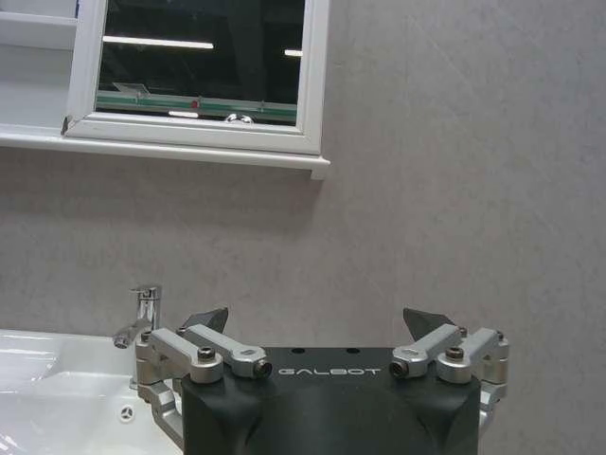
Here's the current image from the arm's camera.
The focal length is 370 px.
1. What distance is the point at (49, 60) from the camera at?
79.6 centimetres
2. The point at (153, 247) is how far from the camera?
76.6 centimetres
3. What's the camera depth reading for the point at (23, 282)?
76.7 centimetres
4. Could you estimate how far the point at (504, 127) is from the camera?
76.9 centimetres
5. Calculate the distance from the point at (49, 60) to the point at (153, 247).
47.4 centimetres
6. Checking: how far is the point at (568, 351) from the point at (504, 127)?
48.1 centimetres
7. Depth of the point at (568, 351) from the viewer?
75.3 centimetres
8. Please tell me the depth of the point at (281, 56) as seen from the camera.
71.6 centimetres
